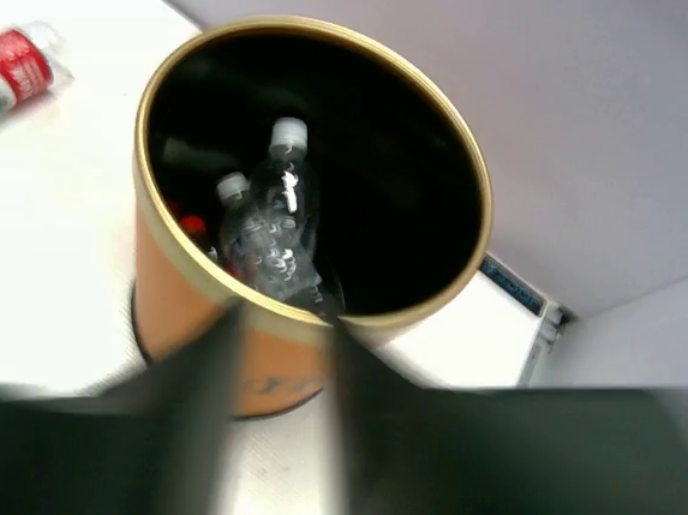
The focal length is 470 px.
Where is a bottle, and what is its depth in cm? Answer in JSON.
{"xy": [283, 183], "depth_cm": 38.6}
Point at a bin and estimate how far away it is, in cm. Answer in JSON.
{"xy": [395, 157], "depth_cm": 36.2}
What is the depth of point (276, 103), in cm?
37.7
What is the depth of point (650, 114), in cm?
43.4
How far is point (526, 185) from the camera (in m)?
0.555
